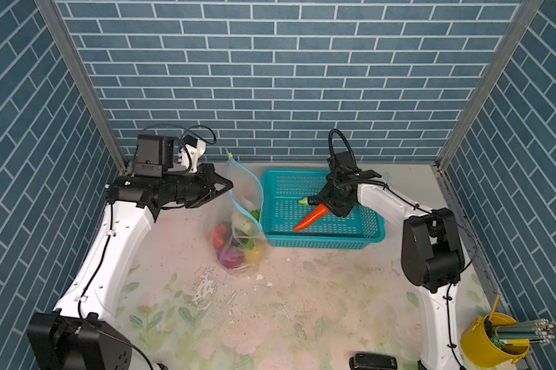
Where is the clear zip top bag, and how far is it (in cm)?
(243, 246), 83.8 cm
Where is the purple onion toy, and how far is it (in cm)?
(231, 257), 91.8 cm
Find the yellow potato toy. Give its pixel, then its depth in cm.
(256, 253), 91.2 cm
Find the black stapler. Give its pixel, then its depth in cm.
(362, 362), 77.3 cm
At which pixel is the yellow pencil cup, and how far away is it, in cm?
(480, 346), 74.3 cm
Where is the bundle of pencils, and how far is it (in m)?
(541, 330), 0.687 m
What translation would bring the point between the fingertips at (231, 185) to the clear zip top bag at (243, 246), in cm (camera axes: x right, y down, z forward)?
2.0, 15.2, 7.5
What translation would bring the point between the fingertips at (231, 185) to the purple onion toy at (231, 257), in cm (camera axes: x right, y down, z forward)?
-1.9, 19.5, 15.5
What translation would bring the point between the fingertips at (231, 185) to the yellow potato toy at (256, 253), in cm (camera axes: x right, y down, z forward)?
4.9, 18.2, 14.9
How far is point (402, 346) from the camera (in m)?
0.837
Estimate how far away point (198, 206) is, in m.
0.719
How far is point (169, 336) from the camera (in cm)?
84.7
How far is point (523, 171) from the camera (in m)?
0.881
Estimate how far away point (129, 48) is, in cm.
93.8
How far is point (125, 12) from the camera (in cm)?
86.3
